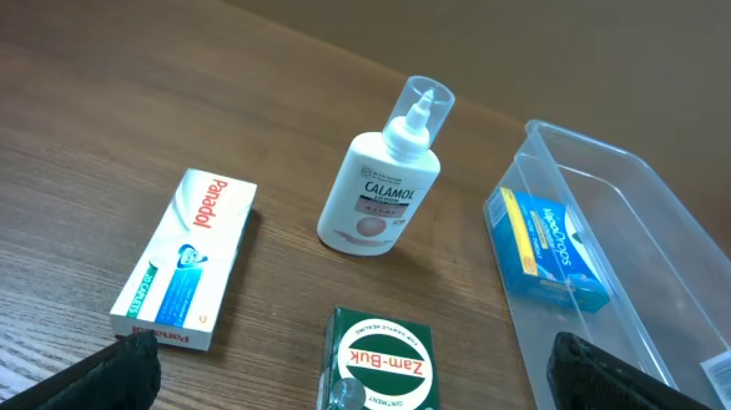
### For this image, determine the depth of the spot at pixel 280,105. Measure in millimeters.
Close to 425 millimeters.

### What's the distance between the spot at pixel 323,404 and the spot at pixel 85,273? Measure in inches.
About 6.2 inches apart.

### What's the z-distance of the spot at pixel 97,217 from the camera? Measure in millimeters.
It's 260 millimeters away.

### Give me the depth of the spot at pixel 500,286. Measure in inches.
Looks like 13.5 inches.

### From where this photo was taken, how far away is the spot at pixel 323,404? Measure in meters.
Approximately 0.211 meters.

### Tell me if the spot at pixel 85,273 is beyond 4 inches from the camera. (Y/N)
Y

